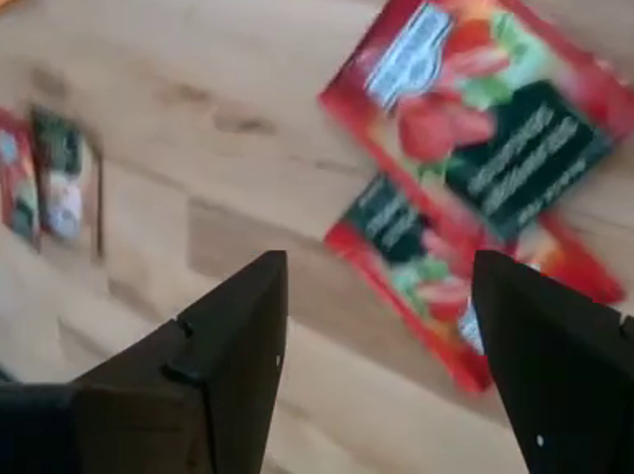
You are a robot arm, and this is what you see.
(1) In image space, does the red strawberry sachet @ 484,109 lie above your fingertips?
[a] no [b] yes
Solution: [b] yes
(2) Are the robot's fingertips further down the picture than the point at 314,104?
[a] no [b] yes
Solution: [b] yes
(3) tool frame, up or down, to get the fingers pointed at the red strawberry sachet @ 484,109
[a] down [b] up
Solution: [b] up
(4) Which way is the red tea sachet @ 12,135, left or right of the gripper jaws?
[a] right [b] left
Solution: [b] left
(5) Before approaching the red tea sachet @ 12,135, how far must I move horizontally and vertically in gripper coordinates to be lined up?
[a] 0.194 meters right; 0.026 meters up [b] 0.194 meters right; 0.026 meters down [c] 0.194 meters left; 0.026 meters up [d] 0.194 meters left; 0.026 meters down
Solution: [d] 0.194 meters left; 0.026 meters down
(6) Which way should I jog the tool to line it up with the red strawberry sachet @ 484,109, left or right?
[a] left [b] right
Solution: [b] right
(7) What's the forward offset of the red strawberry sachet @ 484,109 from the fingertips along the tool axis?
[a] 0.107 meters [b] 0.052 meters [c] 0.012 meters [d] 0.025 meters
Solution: [b] 0.052 meters
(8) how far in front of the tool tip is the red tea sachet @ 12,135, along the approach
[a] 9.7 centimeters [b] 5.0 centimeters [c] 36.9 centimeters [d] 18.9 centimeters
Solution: [d] 18.9 centimeters
